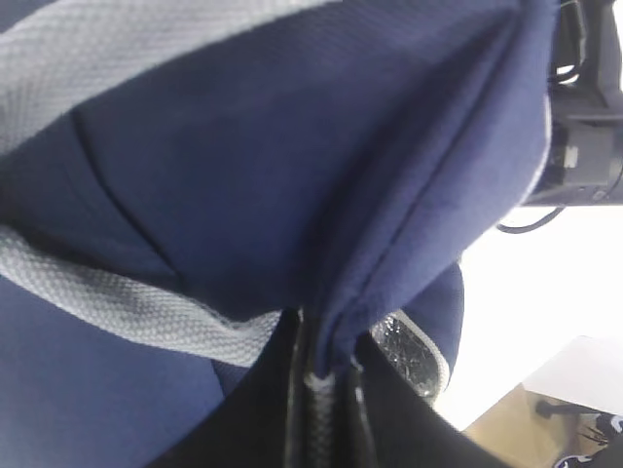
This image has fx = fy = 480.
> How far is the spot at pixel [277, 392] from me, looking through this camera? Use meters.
0.080 m.
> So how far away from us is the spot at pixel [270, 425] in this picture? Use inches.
2.8 in.
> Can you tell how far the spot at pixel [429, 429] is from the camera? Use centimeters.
6.9 cm.
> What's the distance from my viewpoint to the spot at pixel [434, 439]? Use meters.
0.067 m.
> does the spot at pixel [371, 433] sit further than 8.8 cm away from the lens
No.
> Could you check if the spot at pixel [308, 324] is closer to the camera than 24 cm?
Yes.
